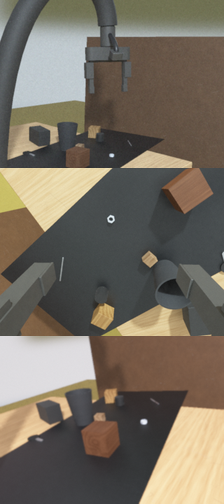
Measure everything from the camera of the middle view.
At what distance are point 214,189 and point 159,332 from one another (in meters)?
0.371

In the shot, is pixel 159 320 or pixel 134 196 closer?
pixel 134 196

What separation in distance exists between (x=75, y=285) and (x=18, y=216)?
2.019 ft

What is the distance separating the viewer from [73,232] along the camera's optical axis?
1.076 feet

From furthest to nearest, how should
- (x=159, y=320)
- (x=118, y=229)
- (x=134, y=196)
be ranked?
1. (x=159, y=320)
2. (x=118, y=229)
3. (x=134, y=196)

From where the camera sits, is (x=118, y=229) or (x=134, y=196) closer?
(x=134, y=196)

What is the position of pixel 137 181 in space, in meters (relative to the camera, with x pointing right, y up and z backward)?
(0.047, 0.128, -0.281)

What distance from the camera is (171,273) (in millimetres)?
272

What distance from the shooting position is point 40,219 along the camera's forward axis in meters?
0.324

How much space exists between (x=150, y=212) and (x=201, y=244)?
5.01 inches

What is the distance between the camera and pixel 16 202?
3.694 feet

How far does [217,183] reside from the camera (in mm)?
272

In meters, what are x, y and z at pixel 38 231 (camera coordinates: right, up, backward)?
(-0.414, 0.117, -0.877)

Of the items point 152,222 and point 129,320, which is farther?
point 129,320

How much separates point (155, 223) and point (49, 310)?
0.354 meters

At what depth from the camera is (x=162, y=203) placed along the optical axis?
0.292m

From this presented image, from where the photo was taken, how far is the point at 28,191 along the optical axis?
303mm

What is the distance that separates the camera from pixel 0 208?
45.34 inches

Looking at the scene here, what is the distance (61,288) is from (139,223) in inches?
9.84

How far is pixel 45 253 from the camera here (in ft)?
1.157

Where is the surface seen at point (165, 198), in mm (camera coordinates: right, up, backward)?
(100, 100, -289)

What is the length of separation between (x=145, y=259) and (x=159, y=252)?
0.039 meters

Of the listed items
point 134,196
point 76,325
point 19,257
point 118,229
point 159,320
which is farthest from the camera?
point 76,325
